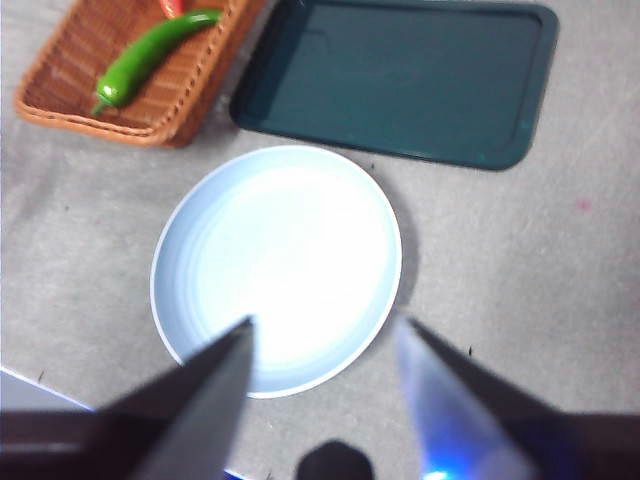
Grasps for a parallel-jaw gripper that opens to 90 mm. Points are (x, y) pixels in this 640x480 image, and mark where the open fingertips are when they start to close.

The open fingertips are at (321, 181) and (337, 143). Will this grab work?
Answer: Yes

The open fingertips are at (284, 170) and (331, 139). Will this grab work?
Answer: No

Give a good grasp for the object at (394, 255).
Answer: [[342, 187], [365, 161]]

